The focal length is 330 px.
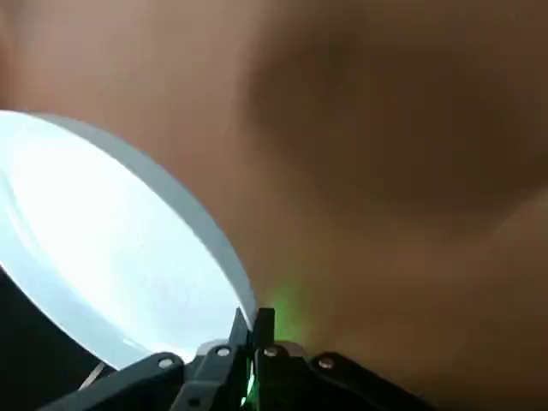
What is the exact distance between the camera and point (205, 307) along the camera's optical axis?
180mm

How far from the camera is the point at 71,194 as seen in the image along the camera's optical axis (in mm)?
161

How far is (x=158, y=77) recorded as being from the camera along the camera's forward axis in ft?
0.924

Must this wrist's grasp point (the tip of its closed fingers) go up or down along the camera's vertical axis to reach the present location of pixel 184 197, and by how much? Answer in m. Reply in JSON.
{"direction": "up", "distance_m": 0.058}

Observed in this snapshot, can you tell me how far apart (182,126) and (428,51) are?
214 mm

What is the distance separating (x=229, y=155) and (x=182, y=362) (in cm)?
23.5

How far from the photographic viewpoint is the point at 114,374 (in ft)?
0.313

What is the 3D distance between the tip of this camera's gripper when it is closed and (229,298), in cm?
1.9

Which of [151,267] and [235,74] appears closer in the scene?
[151,267]

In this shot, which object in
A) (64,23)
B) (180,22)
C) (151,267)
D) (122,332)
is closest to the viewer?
(151,267)

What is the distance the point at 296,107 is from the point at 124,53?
0.499 feet

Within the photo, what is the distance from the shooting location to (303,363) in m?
0.104

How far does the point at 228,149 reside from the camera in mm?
315

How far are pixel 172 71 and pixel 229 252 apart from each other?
201 millimetres

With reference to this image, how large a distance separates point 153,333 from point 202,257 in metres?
0.090

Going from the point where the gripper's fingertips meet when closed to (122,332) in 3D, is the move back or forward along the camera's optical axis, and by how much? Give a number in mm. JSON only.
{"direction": "forward", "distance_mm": 62}

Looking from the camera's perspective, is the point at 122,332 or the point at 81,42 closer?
the point at 122,332

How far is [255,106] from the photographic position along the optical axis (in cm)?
27.1

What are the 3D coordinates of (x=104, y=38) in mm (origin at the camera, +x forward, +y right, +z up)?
(271, -140, 139)

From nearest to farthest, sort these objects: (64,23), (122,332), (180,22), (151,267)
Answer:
(151,267), (122,332), (180,22), (64,23)

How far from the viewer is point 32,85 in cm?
34.0

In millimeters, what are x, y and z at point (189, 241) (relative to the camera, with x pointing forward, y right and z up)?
(153, -40, -16)

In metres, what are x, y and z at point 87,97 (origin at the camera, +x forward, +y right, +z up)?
(0.326, -0.186, 0.109)

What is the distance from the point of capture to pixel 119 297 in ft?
0.674

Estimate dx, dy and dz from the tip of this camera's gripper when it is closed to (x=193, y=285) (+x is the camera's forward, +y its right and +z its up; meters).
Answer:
(0.018, -0.034, 0.013)

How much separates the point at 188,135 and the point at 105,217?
0.171m

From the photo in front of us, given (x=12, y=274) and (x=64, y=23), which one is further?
(x=64, y=23)
